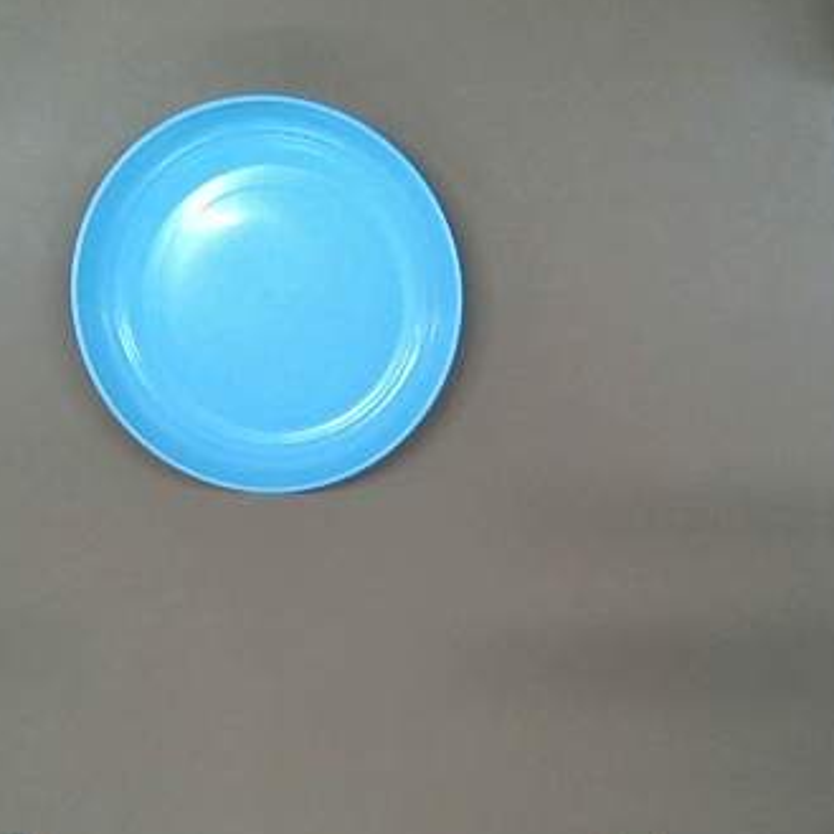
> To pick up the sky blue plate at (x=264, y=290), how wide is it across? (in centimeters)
20.1 centimeters
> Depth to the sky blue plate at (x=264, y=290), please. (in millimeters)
517 millimeters
